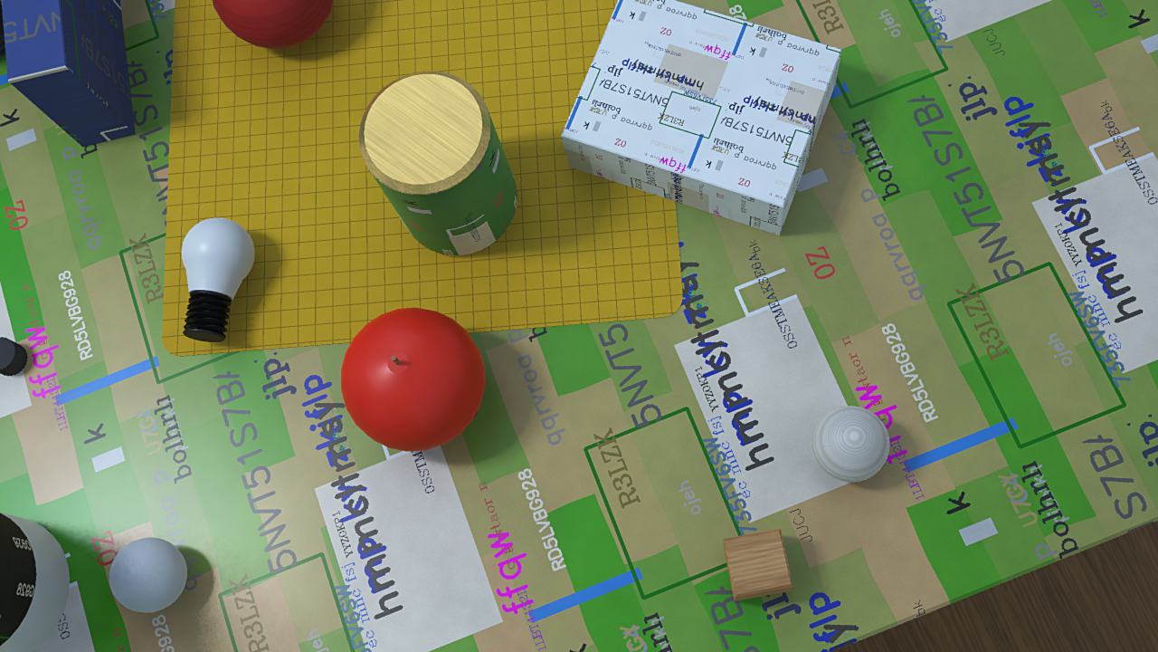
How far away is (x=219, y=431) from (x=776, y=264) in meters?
0.35

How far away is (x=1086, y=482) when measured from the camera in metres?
0.73

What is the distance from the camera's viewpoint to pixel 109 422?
804 millimetres

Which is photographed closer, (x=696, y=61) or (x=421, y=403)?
(x=421, y=403)

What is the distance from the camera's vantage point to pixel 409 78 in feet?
2.38

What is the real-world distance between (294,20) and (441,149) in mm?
174

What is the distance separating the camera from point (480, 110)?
0.71 meters

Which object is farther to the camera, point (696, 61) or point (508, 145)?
point (508, 145)

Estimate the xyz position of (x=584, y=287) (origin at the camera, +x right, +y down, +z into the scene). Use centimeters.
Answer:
(0.4, -2.4, 79.6)

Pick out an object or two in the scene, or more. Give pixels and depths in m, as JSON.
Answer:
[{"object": "can", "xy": [440, 161], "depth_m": 0.708}, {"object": "bulb", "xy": [213, 274], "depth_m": 0.784}]

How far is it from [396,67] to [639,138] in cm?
18.5

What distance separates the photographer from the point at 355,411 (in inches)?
28.66

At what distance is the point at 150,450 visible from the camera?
2.611 ft

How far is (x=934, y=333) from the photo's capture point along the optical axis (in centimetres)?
76.7

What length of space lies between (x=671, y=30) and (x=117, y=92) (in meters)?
0.36

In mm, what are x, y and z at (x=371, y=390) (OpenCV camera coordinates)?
(-114, 36, 717)

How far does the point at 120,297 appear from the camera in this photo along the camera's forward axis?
826 millimetres

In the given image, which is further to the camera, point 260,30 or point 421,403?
point 260,30
